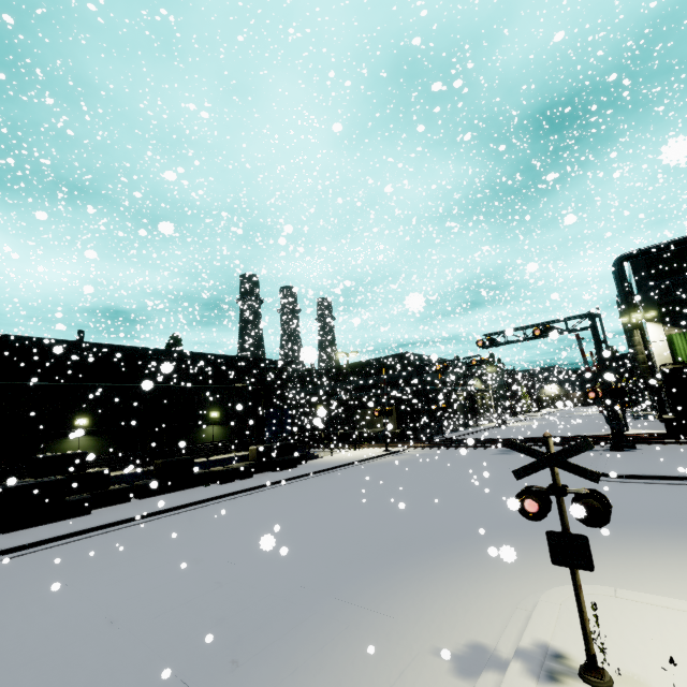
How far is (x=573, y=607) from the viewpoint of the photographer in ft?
18.8

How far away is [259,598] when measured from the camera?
24.4ft

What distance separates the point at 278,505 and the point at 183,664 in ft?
34.1

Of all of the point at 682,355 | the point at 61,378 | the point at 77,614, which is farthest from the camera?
the point at 682,355

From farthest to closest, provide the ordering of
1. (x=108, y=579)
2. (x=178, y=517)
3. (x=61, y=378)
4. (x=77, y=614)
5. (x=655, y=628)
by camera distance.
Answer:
(x=61, y=378) > (x=178, y=517) > (x=108, y=579) > (x=77, y=614) > (x=655, y=628)

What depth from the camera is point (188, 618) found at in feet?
22.6

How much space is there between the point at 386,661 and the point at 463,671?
1105mm

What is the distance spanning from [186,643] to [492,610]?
218 inches

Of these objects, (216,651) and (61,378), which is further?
(61,378)

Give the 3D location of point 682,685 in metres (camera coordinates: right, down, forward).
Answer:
(3.99, 4.02, 4.04)

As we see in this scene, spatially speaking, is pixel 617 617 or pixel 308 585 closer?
pixel 617 617

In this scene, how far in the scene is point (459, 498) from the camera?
1420 cm

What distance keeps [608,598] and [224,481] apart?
19701 mm

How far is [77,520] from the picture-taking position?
1491 centimetres

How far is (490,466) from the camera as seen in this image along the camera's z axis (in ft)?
68.8

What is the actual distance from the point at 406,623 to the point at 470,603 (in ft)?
4.53

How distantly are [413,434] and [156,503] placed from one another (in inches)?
1233

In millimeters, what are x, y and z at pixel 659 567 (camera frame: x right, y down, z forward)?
(6751, 4780, 7336)

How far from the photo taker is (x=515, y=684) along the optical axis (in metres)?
4.22

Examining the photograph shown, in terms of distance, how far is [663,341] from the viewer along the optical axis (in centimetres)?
2877

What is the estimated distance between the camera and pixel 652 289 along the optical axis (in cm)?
2961

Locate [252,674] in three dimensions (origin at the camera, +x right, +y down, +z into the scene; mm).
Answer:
(-1367, 4990, 5176)

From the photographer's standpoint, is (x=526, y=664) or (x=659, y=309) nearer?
(x=526, y=664)
